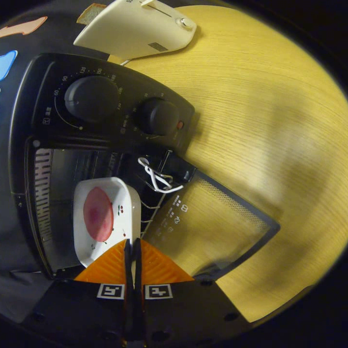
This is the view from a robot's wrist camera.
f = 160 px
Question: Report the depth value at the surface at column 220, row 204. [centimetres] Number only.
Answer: 17.3

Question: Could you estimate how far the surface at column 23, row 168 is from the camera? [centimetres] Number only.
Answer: 7.2

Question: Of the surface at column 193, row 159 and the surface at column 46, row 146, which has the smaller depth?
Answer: surface at column 46, row 146

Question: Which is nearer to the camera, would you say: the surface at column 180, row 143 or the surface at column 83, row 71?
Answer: surface at column 83, row 71

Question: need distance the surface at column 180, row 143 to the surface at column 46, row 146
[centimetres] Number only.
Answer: 14.5

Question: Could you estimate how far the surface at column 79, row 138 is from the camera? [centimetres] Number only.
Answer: 9.5

